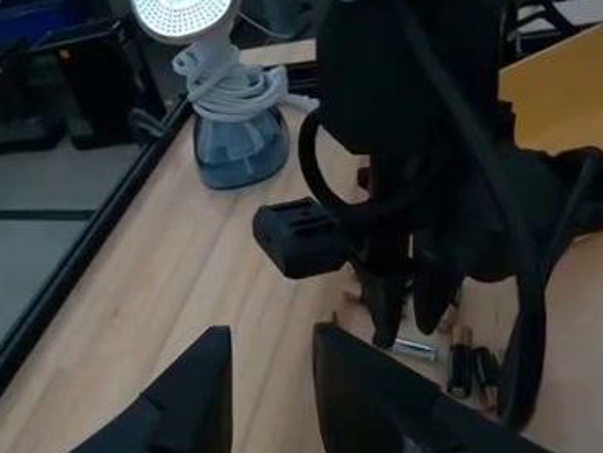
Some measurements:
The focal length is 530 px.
(1) If I'm looking through this camera, how far away is the surface at (x=364, y=268)? Roughly is fine.
Solution: Somewhere near 29 cm.
(2) How far is the surface at (x=61, y=171) from where the picture was taken? Roughly is fine.
Solution: Roughly 251 cm.
(3) The surface at (x=412, y=327) — depth? Roughly is fine.
Solution: The camera is 39 cm from the surface at (x=412, y=327).
(4) Please report the distance between the lens and the surface at (x=140, y=291). Roughly is fine.
Solution: The camera is 47 cm from the surface at (x=140, y=291).
(5) For this image, determine the depth of the surface at (x=285, y=330). Roughly is fine.
Solution: 41 cm.
(6) Distance of the surface at (x=412, y=327) relative to the surface at (x=285, y=330)? Roughly is fine.
Solution: About 9 cm, straight-line.
